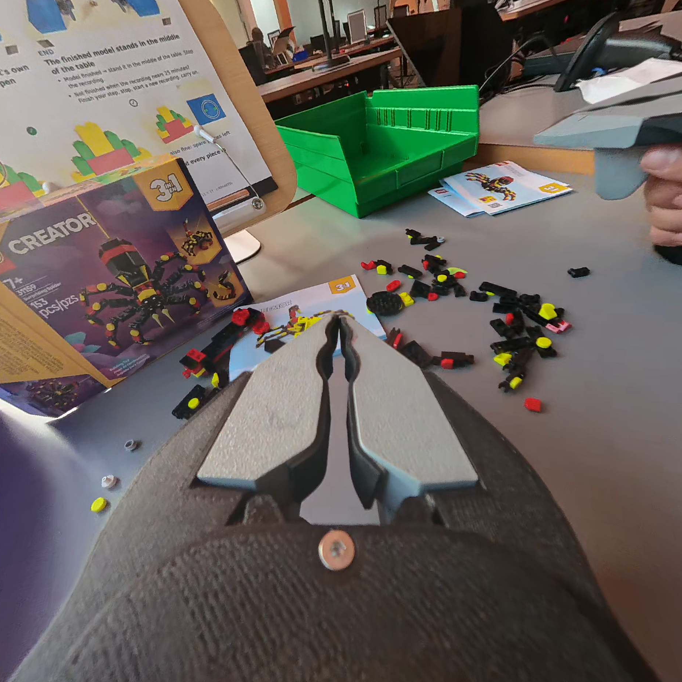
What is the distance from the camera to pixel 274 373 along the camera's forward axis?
0.310ft

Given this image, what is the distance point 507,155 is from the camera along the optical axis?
434 millimetres

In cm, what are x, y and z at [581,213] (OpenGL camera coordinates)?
(25.5, 13.6, -31.5)

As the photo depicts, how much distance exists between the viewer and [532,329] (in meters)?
0.22

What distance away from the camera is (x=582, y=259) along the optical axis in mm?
264

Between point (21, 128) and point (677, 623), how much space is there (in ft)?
1.66

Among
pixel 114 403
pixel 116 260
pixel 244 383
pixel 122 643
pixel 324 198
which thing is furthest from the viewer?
pixel 324 198

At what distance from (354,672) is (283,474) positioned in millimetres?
34

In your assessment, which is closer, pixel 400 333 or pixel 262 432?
pixel 262 432

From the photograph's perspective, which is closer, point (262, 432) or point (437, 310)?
point (262, 432)

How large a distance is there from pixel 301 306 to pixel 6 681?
0.912ft

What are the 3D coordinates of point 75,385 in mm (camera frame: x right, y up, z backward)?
(-224, -37, -248)

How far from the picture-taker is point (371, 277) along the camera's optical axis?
12.17 inches

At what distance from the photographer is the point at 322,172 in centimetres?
43.3

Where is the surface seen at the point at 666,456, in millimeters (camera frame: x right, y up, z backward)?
(164, -58, -148)

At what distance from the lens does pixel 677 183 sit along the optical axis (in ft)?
0.66

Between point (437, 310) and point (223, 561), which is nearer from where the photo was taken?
point (223, 561)

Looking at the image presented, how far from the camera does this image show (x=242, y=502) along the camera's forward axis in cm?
6.0

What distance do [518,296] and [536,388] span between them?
3.72 inches

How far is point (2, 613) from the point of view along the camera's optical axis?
15.6cm

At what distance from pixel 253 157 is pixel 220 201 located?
6.7 centimetres

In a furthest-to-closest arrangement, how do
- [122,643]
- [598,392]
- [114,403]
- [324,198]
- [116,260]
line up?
[324,198], [114,403], [116,260], [598,392], [122,643]

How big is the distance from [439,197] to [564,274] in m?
0.21
